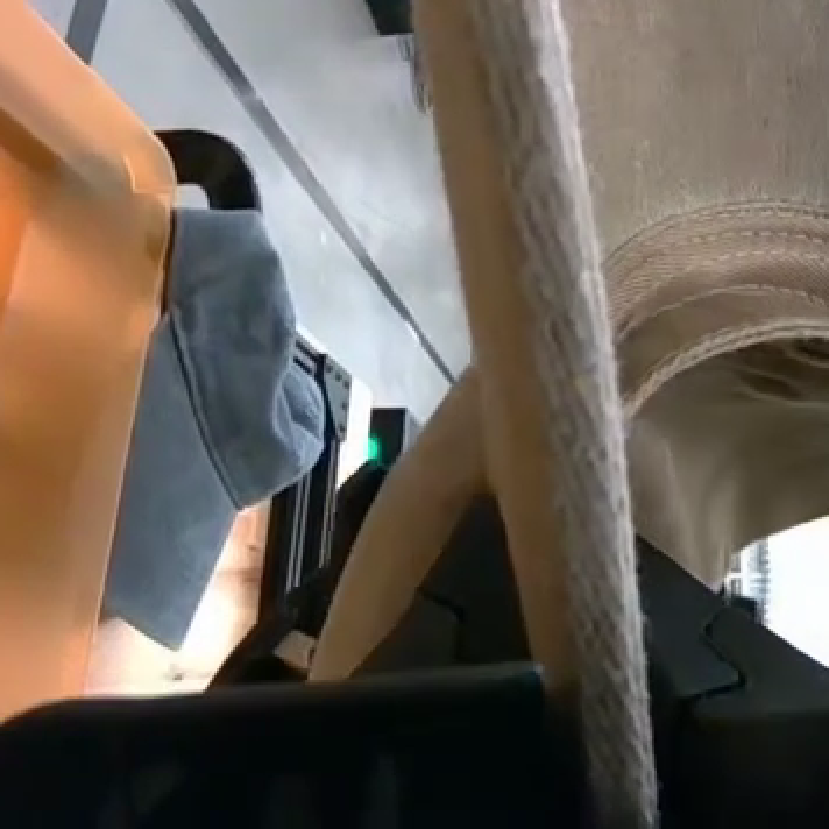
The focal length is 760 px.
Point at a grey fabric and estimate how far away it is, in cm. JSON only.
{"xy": [224, 441], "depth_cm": 37.4}
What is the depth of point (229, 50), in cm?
204.0
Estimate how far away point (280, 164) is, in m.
2.354
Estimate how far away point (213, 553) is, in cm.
38.0
